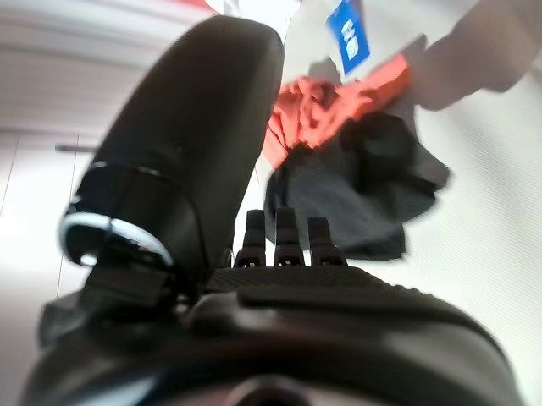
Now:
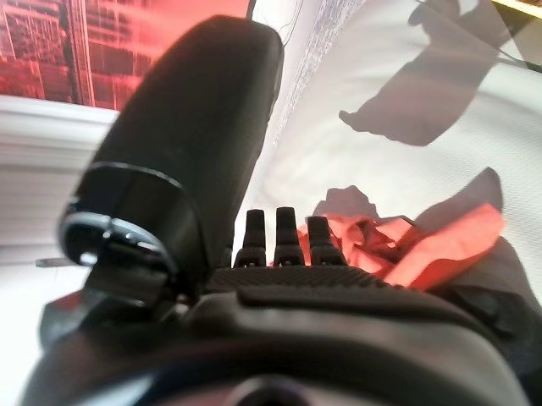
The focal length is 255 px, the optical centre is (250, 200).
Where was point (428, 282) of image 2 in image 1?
[353, 117]
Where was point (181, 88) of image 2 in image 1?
on the gripper
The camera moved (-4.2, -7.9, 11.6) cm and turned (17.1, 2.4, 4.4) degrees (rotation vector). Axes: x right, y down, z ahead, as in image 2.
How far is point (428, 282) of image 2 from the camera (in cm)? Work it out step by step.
In image 1: (353, 117)
Lens distortion: small
With the camera's turn undone = (353, 117) rotated by (-17.1, -2.4, -4.4) degrees = (332, 190)
Shift in x = 332 - 428 = -96 px
Pixels from centre = 332 - 250 = 82 px
Depth = (focal length * move right - pixels from centre * move ahead) / shift = (255 * (-4.2) - 82 * 11.6) / (-96) = (-1071 - 951.2) / (-96) = -2022.2 / (-96) = 21.1 cm
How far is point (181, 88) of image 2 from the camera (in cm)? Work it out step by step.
In image 1: it moves with the camera, so can't triangulate
Depth by eye ~ 6.5 cm
